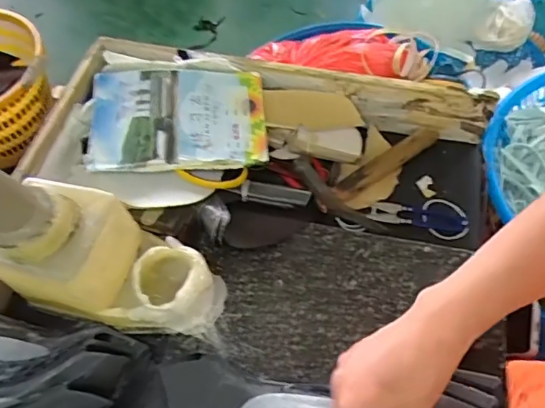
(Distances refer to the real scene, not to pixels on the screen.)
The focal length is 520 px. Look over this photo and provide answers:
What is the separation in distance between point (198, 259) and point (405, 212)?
10.27 inches

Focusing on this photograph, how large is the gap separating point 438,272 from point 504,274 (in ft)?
0.743

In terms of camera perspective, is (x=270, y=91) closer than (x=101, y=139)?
No

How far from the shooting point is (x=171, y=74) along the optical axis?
2.127 ft

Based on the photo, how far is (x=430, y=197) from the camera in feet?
2.127

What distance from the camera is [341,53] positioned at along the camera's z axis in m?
0.899

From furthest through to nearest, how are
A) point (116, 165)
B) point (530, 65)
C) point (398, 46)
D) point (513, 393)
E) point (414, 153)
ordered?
point (530, 65), point (398, 46), point (414, 153), point (116, 165), point (513, 393)

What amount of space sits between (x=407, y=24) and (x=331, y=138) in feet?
2.580

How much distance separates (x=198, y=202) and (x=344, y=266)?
0.180 metres

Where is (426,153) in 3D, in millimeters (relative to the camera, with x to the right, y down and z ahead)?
(198, -65, 669)

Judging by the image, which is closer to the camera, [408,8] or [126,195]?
[126,195]

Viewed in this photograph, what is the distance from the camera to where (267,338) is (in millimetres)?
547

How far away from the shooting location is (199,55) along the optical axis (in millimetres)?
669

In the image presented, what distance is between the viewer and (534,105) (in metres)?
0.951

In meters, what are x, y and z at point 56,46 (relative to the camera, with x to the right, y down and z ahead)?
(-0.758, -0.553, 1.820)

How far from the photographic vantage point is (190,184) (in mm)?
600

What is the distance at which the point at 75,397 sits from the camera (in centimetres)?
47.1

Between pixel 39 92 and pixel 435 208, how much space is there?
117.2 centimetres

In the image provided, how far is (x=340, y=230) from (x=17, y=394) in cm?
36.5

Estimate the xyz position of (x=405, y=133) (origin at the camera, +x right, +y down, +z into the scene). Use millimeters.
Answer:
(181, -96, 709)

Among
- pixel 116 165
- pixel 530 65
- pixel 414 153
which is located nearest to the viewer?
pixel 116 165

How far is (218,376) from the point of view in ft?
1.649

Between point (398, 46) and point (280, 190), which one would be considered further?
point (398, 46)
